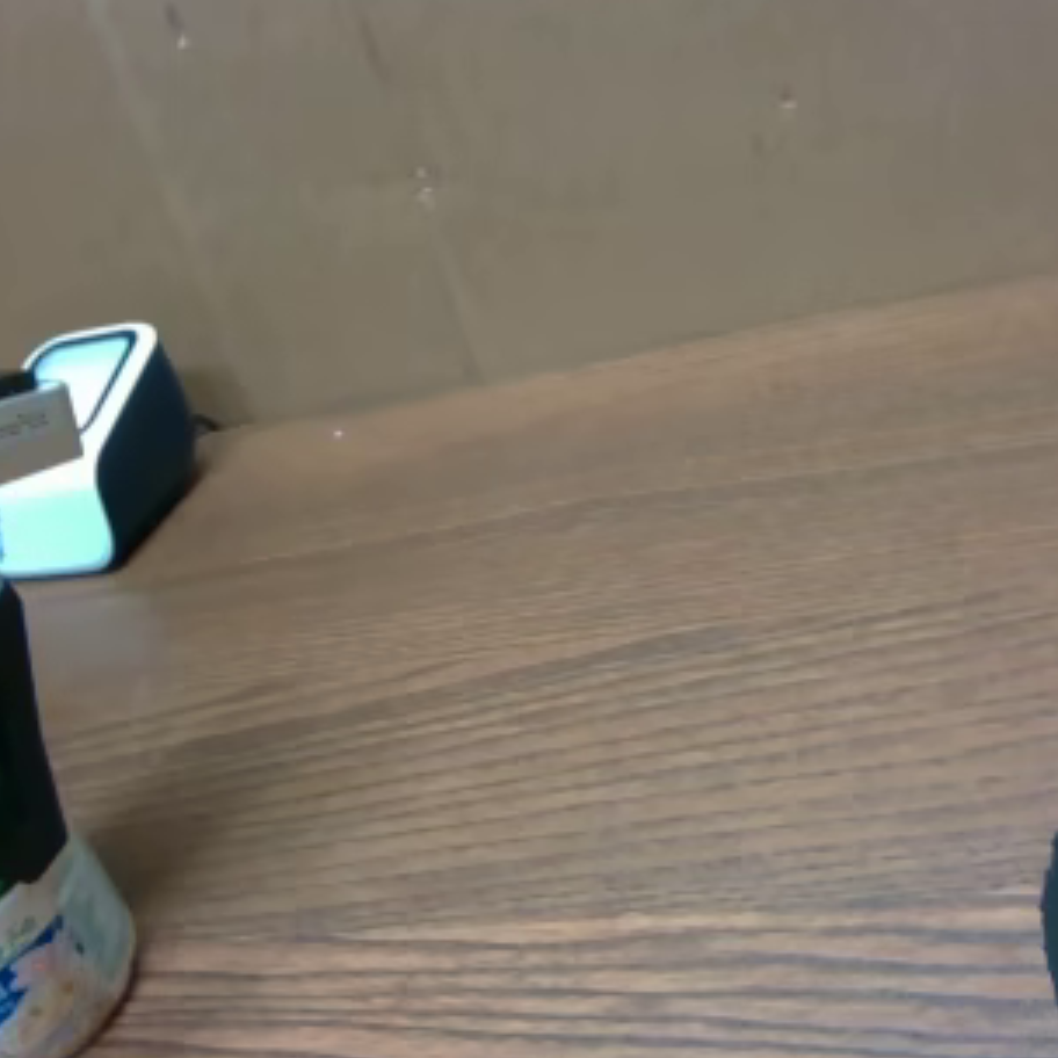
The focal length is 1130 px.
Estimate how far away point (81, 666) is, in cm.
49.5
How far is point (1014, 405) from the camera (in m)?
0.473
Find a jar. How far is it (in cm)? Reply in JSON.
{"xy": [15, 944], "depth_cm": 28.9}
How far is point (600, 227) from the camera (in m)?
0.600
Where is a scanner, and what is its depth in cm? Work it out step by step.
Pixel: (147, 464)
Opposite edges: (32, 577), (152, 330)
Span in pixels = √((152 − 32)² + (577 − 330)²) = 275 px
Physical span ≈ 14.2 cm
Depth = focal length × physical span / span in pixels = 1130 × 14.2 / 275 = 58.3 cm
